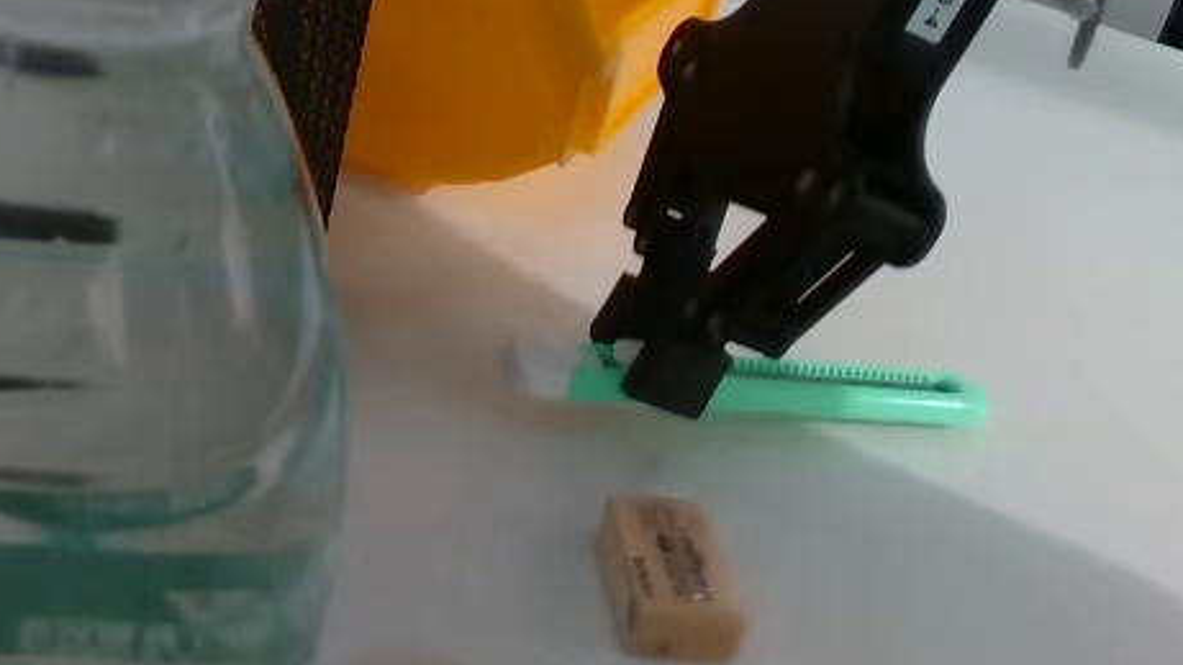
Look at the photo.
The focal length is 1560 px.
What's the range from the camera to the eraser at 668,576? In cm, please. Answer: I'd estimate 29.8 cm.
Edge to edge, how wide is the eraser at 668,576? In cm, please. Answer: I'd estimate 2.4 cm.
